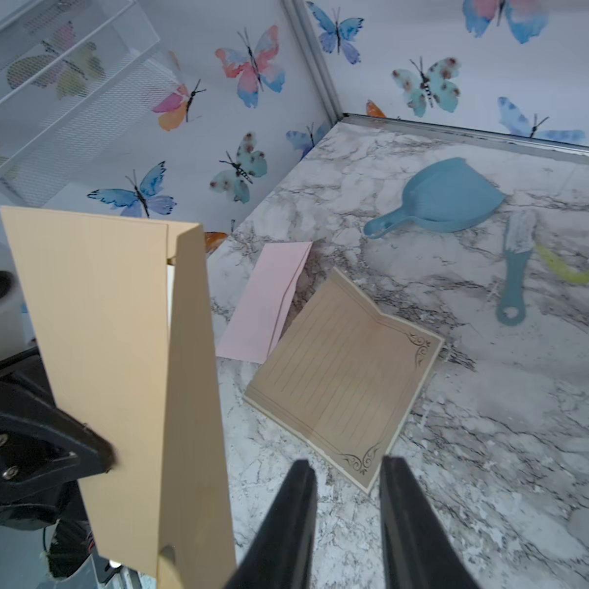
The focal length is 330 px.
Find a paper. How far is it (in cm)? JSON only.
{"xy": [338, 381], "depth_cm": 42.8}
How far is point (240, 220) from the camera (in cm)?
79.1
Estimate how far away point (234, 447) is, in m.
0.435
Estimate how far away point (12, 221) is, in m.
0.137
